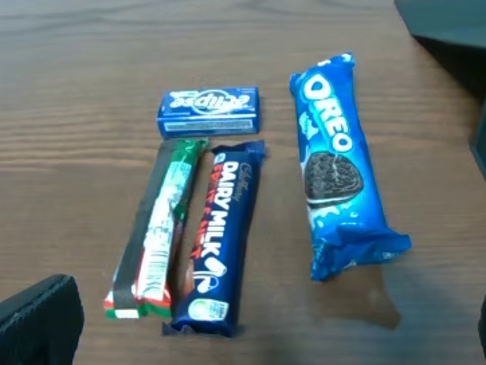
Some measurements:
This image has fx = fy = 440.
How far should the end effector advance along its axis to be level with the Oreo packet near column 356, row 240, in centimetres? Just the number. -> 11.4
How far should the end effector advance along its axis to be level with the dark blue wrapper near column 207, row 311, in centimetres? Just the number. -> 9.2
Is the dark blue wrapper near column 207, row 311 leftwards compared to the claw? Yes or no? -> yes
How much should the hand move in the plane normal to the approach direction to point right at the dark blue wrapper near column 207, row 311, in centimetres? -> 3.6 left, then 10.3 down
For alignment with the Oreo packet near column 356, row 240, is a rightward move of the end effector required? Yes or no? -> yes
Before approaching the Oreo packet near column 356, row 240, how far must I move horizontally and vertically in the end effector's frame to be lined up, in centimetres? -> 4.2 right, then 7.4 down
